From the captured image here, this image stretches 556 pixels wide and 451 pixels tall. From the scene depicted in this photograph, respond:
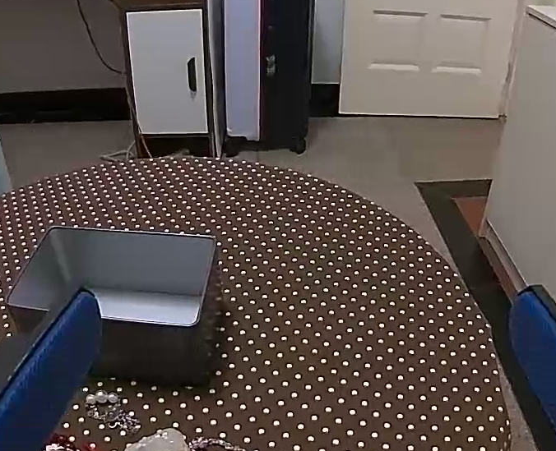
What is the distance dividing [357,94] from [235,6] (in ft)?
2.722

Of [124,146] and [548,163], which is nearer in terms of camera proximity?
[548,163]

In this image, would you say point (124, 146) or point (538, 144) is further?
point (124, 146)

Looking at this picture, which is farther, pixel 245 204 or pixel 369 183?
pixel 369 183

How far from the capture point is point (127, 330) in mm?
318

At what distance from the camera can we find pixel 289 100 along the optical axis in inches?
76.01

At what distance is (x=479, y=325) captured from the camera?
1.299ft

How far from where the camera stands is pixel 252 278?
450mm

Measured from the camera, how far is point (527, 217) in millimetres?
1263

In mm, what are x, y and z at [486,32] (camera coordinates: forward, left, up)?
(2100, -974, 880)

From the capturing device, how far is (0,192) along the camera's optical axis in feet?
3.017

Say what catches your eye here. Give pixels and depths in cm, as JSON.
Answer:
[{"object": "round brown polka-dot table", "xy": [347, 352], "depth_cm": 38.2}, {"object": "grey metal tin", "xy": [124, 299], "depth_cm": 42.2}, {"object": "pale jade pendant", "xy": [158, 450], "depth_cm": 30.2}]

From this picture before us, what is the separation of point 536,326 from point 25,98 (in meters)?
2.715

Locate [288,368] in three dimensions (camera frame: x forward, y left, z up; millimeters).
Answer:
(370, -7, -107)

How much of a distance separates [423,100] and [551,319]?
238.7cm

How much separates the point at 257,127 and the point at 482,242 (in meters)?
0.973

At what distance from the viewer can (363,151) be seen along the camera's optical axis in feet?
6.901

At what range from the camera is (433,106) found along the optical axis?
2328 millimetres
